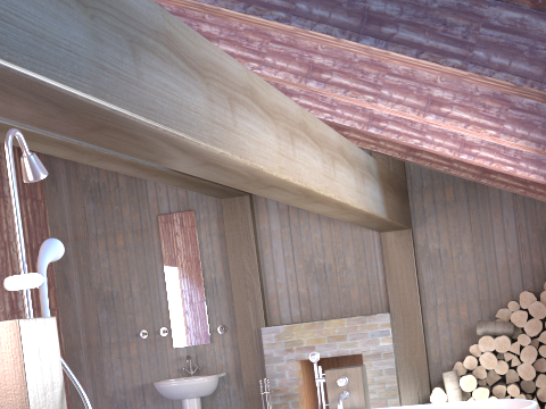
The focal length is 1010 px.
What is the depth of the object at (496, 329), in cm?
803.9
